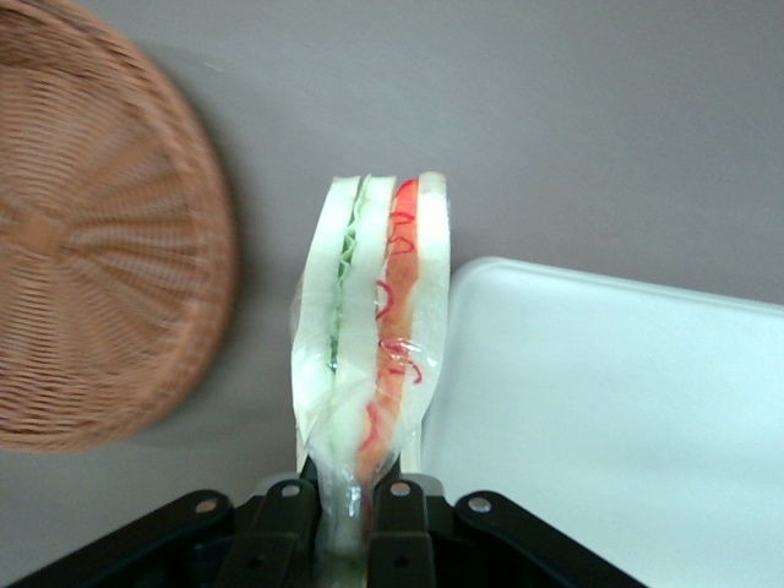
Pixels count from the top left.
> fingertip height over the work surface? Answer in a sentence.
The drop is 19.4 cm.
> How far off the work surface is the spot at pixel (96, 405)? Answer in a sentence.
Its height is 3.5 cm.
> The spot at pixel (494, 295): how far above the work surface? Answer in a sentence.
It's 0.0 cm up.
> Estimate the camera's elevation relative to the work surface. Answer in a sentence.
The camera is at 34.1 cm.
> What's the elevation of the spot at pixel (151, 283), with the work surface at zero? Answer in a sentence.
Its height is 1.7 cm.
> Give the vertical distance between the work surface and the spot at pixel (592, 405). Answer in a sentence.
Its height is 0.0 cm.
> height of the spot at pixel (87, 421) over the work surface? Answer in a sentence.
It's 4.5 cm up.
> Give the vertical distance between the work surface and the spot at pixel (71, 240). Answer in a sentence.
Its height is 1.5 cm.
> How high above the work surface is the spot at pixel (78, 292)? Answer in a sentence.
It's 1.5 cm up.
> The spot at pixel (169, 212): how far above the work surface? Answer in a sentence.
Its height is 1.9 cm.
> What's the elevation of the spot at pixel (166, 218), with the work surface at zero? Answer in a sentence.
Its height is 1.9 cm.
